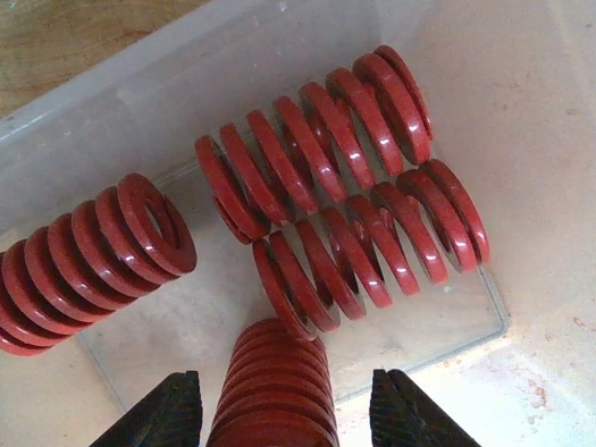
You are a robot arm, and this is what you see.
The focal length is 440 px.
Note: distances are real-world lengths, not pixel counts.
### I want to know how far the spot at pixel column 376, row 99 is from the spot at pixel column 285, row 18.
Roughly 4.4 cm.

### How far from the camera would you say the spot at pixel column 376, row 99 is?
Roughly 10.1 cm.

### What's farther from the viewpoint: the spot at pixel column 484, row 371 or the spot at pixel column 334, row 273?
The spot at pixel column 484, row 371.

